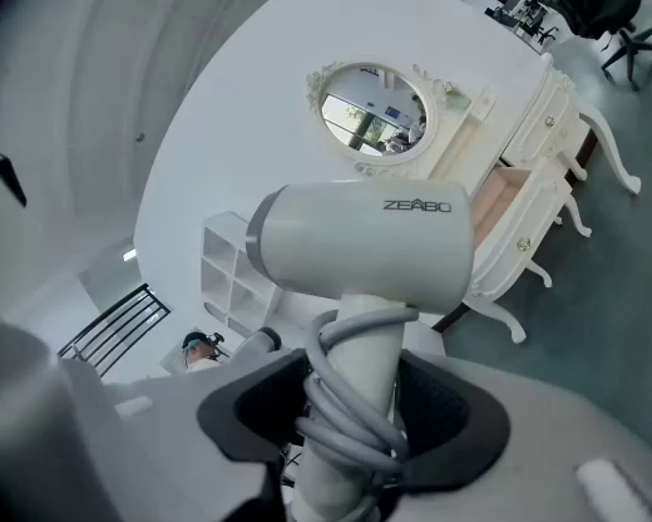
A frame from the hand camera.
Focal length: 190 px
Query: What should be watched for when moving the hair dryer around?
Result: Keep its coiled cord from coming loose and snagging on anything nearby.
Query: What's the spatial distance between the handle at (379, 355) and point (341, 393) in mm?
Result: Roughly 25mm in a straight line.
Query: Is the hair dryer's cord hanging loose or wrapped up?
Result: The cord is wrapped around the hair dryer's handle.
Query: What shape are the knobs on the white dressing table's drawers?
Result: The drawer knobs look round.
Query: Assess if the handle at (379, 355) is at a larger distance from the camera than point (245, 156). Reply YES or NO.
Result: NO.
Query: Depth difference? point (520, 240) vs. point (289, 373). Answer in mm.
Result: Point (520, 240) is 200mm farther back.
